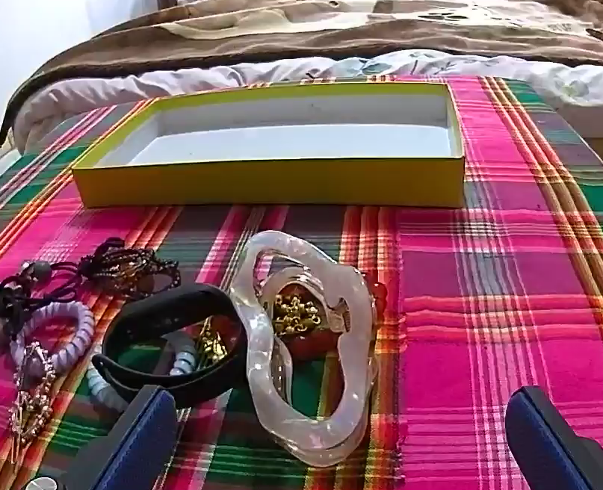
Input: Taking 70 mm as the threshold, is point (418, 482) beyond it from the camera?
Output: Yes.
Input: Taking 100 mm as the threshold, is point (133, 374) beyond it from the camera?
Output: Yes.
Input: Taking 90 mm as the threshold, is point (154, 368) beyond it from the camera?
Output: Yes.
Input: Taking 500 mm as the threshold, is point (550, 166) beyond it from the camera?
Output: No.
